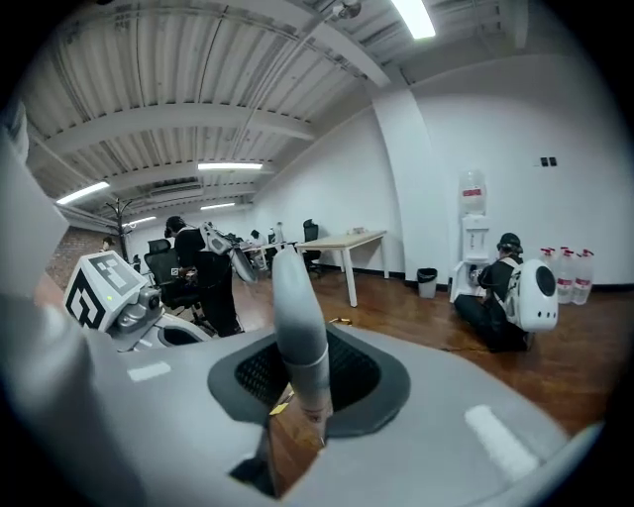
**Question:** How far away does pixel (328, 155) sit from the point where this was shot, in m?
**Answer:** 2.47

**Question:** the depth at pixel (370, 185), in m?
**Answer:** 2.06

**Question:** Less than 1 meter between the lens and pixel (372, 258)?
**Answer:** No

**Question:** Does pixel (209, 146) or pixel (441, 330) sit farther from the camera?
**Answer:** pixel (209, 146)

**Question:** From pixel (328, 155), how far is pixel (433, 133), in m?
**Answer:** 1.74

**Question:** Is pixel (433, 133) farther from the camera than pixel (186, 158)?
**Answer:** No

